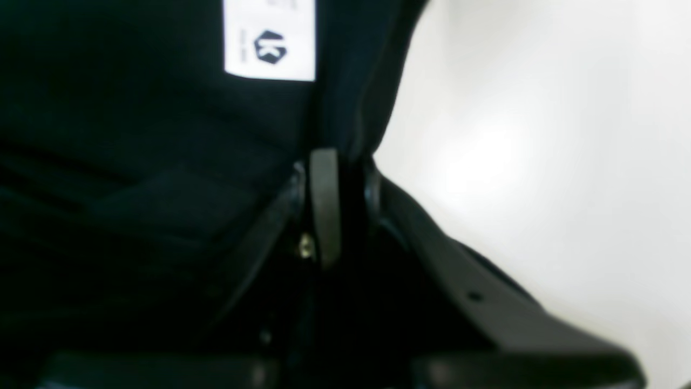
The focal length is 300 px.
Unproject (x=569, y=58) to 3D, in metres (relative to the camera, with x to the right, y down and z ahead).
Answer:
(0.097, -0.059, 0.127)

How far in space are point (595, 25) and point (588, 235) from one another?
92 millimetres

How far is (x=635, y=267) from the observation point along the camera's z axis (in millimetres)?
133

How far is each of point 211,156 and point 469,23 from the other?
4.72 inches

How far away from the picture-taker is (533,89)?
126 millimetres

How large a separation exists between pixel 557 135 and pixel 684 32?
79mm

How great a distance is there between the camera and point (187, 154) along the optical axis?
4.70 inches

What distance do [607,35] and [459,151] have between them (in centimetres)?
8.4

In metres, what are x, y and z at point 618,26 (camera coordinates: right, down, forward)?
(0.120, -0.074, 0.128)

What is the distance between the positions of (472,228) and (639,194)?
8.0 cm

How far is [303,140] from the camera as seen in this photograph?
12.0cm

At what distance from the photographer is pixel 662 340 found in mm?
135

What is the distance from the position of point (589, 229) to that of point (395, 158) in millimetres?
93

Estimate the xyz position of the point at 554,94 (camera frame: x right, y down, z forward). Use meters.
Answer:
(0.090, -0.043, 0.127)

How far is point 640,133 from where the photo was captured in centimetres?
13.1

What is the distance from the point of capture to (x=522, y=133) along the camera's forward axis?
0.127 metres

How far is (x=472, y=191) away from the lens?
0.126m

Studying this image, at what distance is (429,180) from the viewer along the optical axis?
0.124m
